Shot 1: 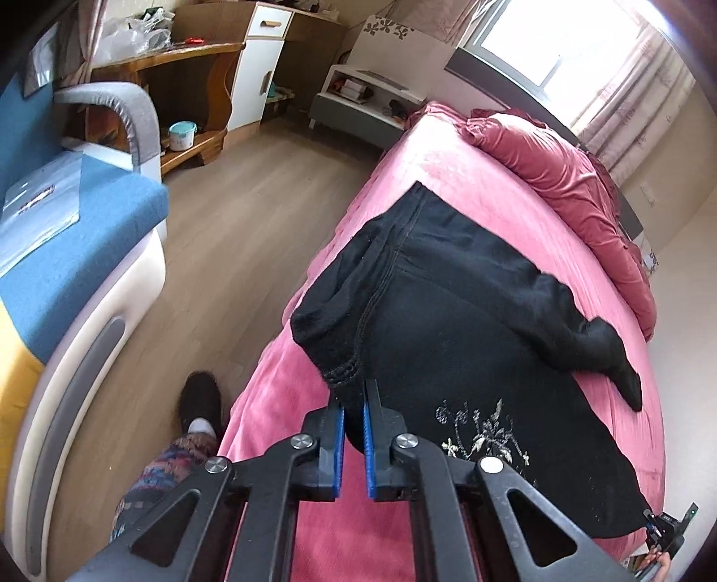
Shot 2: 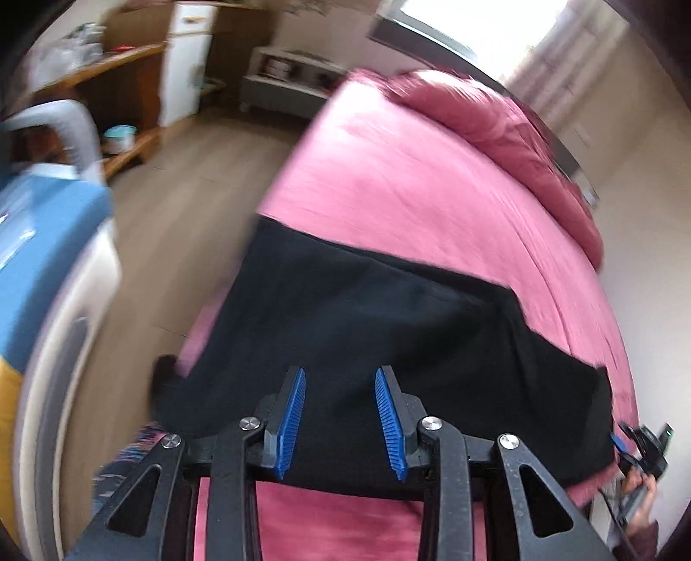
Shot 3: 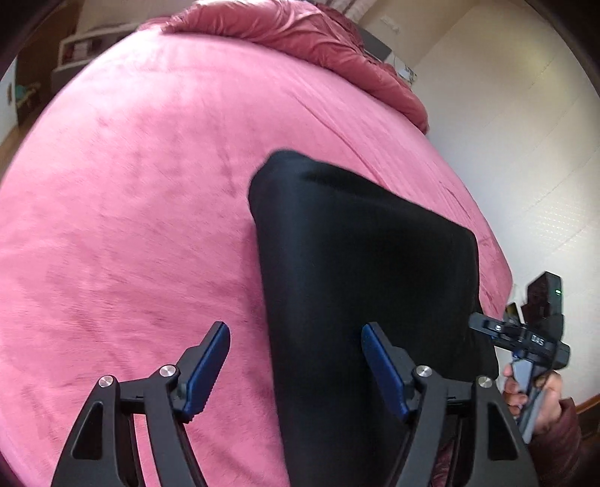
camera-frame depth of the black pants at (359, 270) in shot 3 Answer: 154 mm
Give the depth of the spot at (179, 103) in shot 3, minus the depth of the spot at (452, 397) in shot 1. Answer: 96 mm
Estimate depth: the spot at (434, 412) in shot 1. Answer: 152 mm
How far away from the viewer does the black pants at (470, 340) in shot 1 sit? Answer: 190 mm
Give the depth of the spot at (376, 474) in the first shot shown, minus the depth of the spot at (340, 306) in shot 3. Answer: -74 mm
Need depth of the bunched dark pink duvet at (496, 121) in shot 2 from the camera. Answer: 802 mm
